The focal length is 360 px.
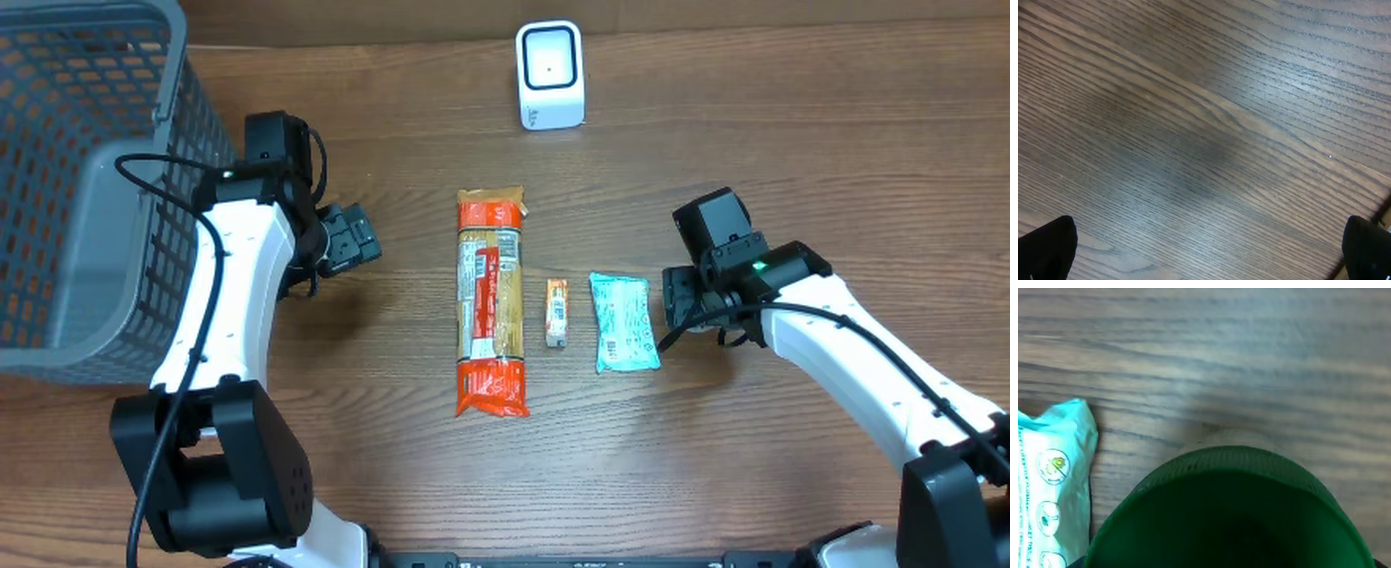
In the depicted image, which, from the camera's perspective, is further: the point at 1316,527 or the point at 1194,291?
the point at 1194,291

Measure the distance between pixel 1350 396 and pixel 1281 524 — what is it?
103 millimetres

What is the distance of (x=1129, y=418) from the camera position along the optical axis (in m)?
0.16

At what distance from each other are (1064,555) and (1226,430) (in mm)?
80

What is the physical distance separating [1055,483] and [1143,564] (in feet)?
0.24

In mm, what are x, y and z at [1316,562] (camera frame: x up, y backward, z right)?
(-27, -68, 22)

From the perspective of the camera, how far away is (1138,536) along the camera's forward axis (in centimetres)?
7.2

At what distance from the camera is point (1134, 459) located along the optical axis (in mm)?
159

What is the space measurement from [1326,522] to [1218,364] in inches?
3.96

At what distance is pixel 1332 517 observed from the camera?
0.07 m

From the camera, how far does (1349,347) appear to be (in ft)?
0.50

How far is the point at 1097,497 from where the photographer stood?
161mm

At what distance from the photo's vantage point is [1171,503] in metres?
0.07

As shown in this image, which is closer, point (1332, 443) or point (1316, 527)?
point (1316, 527)

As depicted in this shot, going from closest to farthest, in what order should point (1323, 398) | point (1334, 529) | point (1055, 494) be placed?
point (1334, 529)
point (1055, 494)
point (1323, 398)

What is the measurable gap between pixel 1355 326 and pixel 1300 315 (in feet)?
0.08

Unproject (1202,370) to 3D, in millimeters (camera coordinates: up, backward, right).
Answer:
(25, -156, 0)

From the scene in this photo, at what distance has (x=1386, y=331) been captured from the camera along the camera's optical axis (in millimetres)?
152

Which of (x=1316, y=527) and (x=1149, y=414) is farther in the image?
(x=1149, y=414)

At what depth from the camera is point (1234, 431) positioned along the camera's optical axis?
15.6 centimetres

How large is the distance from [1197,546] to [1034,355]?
0.12 meters

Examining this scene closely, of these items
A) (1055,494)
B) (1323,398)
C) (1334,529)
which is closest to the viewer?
(1334,529)

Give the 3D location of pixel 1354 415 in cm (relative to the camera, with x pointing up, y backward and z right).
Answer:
(0.5, -15.4, 6.6)
